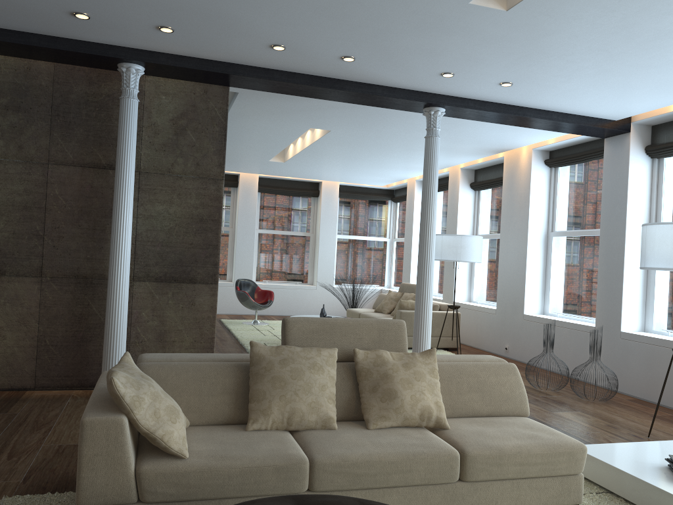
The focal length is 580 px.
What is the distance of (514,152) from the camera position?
860cm

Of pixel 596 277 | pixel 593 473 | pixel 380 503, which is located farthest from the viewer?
pixel 596 277

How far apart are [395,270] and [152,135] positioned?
345 inches

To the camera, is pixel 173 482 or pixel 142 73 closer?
pixel 173 482

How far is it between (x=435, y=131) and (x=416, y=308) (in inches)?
71.5

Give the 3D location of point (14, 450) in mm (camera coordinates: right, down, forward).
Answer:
(-2013, 1235, 3646)

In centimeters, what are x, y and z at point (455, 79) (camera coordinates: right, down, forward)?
(108, -158, 531)

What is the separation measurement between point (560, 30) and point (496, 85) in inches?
52.3

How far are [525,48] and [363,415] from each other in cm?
304

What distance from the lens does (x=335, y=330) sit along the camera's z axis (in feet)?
11.5

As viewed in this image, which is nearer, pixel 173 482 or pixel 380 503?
pixel 380 503

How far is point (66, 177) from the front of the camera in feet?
17.1

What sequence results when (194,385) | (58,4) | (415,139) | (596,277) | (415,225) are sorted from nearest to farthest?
(194,385)
(58,4)
(596,277)
(415,139)
(415,225)

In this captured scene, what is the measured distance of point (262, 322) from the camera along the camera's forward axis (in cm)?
1100

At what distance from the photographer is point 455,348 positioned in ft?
29.2

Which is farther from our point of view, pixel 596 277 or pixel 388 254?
pixel 388 254

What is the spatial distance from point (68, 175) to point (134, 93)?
3.08 ft

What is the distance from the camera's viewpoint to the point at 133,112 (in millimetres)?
5089

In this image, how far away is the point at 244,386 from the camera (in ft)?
10.5

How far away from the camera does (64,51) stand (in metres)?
4.83

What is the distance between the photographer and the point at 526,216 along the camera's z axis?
8.24m

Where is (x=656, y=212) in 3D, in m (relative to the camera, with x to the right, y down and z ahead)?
(3.59, -0.45, 6.53)

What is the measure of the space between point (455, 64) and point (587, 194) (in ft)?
11.9
